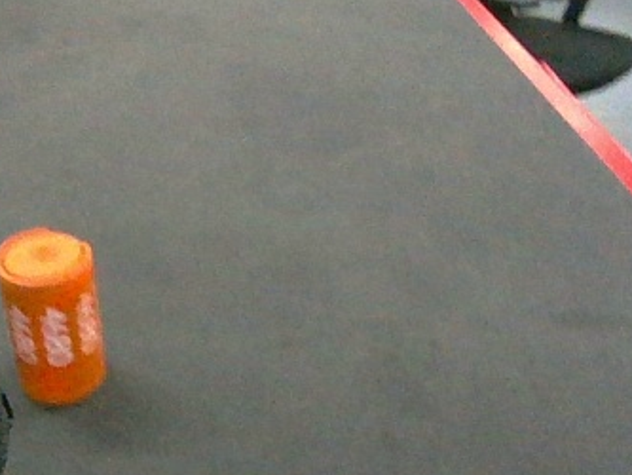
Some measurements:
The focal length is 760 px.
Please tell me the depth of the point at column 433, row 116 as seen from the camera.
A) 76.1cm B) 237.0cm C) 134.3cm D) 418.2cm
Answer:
A
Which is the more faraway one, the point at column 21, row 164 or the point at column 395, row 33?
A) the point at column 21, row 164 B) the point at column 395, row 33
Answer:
B
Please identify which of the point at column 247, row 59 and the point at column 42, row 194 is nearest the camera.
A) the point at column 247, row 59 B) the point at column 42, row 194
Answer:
B
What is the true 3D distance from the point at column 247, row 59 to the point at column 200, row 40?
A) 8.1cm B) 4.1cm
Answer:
A
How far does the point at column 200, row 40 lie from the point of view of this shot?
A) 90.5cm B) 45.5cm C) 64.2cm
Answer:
A
